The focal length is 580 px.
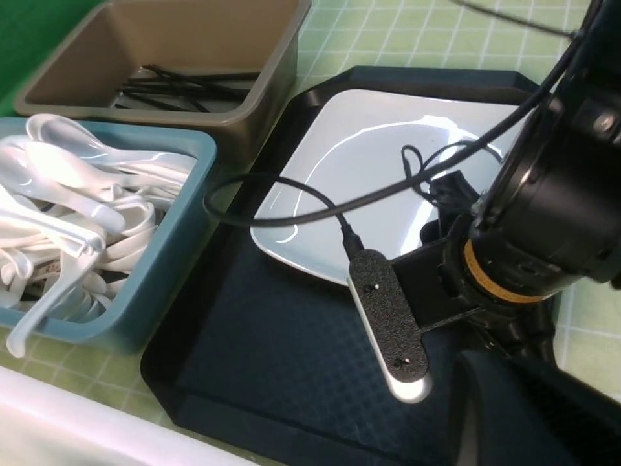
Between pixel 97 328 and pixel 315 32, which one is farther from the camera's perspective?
pixel 315 32

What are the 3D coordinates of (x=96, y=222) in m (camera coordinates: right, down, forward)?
(-0.189, -0.009, 0.508)

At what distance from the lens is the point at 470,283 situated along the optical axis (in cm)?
32.6

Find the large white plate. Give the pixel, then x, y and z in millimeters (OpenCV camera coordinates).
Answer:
(373, 162), at (64, -72, 598)

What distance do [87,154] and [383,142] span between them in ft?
0.963

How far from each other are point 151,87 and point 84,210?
1.043 feet

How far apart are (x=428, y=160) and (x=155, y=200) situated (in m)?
0.267

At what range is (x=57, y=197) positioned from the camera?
1.732ft

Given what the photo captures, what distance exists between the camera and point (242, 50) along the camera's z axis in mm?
751

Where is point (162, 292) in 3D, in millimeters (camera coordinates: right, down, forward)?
(-131, 52, 510)

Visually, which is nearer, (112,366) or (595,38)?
(595,38)

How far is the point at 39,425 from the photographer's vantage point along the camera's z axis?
0.331 meters

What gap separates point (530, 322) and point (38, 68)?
650 millimetres

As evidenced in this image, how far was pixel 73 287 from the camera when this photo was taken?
0.480 m

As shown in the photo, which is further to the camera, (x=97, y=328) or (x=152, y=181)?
(x=152, y=181)

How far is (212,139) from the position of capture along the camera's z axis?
546 millimetres

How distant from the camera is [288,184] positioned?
0.585m

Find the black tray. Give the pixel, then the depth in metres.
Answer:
(257, 362), 0.480 metres

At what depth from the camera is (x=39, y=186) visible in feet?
1.762
